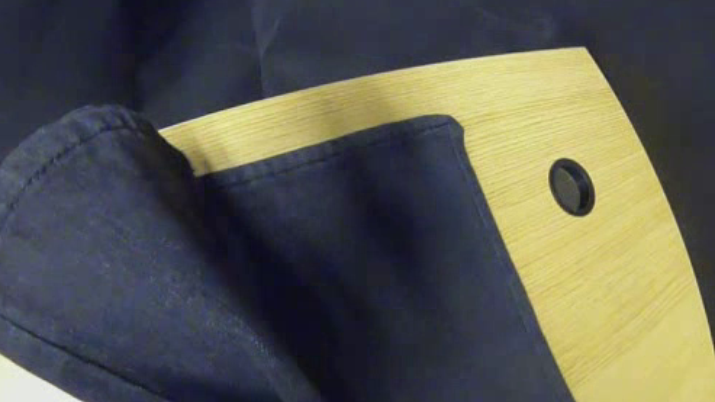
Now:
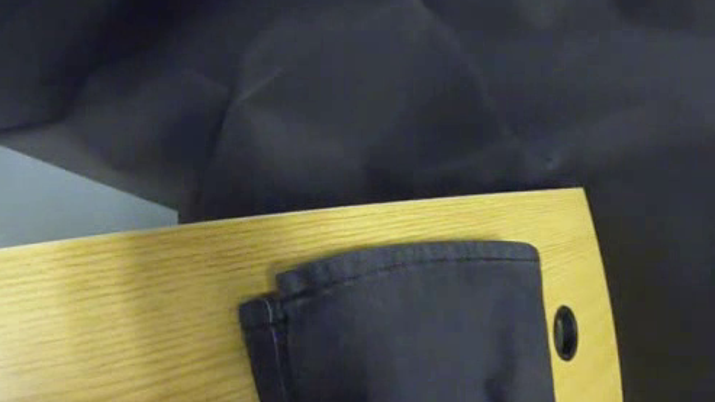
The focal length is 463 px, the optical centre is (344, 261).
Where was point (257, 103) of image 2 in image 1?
[286, 48]
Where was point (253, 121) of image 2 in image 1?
[290, 63]
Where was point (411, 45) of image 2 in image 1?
out of view
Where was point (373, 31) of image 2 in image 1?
out of view
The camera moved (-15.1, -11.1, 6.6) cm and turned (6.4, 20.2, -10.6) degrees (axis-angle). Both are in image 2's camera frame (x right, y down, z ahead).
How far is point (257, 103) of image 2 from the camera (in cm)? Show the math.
Same point in image 1: (286, 48)
Lens distortion: too large to triangulate
Depth by eye ≈ 62.1 cm
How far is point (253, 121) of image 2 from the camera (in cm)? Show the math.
Same point in image 1: (290, 63)
Lens distortion: too large to triangulate
Depth by eye ≈ 65.2 cm
